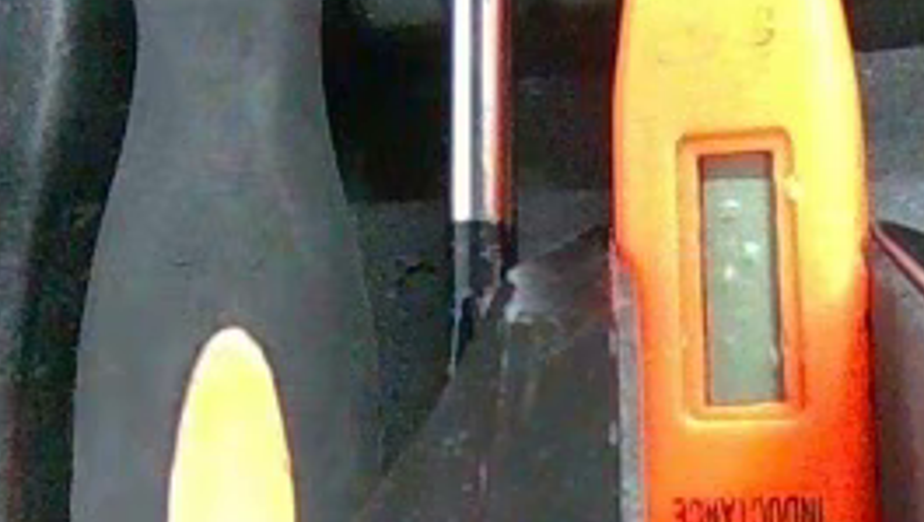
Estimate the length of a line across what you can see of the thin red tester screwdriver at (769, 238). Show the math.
True span ≈ 1.7 cm
Edges: (613, 245), (868, 235)
Span in pixels = √((868 - 613)² + (245 - 235)²) = 255 px
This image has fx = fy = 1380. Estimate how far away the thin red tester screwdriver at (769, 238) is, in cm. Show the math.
Distance = focal length × true span / span in pixels = 1380 × 1.7 / 255 = 9.2 cm
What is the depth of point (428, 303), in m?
0.104
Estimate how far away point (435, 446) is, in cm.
7.6
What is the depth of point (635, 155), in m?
0.091
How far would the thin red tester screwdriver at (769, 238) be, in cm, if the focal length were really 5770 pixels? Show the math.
Distance = focal length × true span / span in pixels = 5770 × 1.7 / 255 = 38.5 cm
